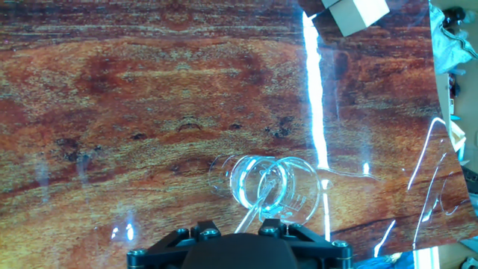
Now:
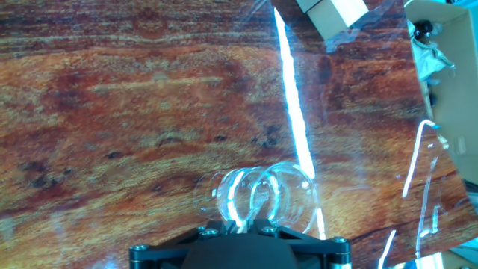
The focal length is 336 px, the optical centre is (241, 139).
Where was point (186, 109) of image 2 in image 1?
[205, 98]
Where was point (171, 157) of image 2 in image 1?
[189, 141]
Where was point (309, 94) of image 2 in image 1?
[323, 89]
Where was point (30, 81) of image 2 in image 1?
[66, 66]
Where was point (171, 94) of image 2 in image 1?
[192, 83]
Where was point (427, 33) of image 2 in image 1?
[458, 21]
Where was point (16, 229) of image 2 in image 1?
[53, 196]
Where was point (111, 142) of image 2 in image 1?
[137, 124]
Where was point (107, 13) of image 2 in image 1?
[138, 4]
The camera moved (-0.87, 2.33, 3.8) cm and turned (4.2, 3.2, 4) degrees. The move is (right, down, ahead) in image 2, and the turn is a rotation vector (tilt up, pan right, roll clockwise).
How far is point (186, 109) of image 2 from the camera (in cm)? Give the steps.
Same point in image 1: (205, 98)
Lens distortion: small
Corrected for the turn = (205, 98) rotated by (-4.2, -3.2, -4) degrees = (184, 126)
Disparity in y = 126 - 109 = 17 px
Pixels from centre = 126 - 139 = -13 px
Depth = (focal length * move down - pixels from centre * move ahead) / disparity = (336 * 2.33 - (-13) * 3.8) / 17 = (782.88 - (-49.4)) / 17 = 832.28 / 17 = 49.0 cm
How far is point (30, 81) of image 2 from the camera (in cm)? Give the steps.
Same point in image 1: (66, 66)
Lens distortion: small
Corrected for the turn = (66, 66) rotated by (-4.2, -3.2, -4) degrees = (40, 103)
Disparity in y = 103 - 81 = 22 px
Pixels from centre = 103 - 139 = -36 px
Depth = (focal length * move down - pixels from centre * move ahead) / disparity = (336 * 2.33 - (-36) * 3.8) / 22 = (782.88 - (-136.8)) / 22 = 919.68 / 22 = 41.8 cm
